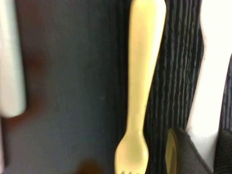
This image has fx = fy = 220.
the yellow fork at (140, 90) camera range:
17cm
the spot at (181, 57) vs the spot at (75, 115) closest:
the spot at (181, 57)
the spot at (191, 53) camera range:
16cm
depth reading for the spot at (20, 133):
21cm
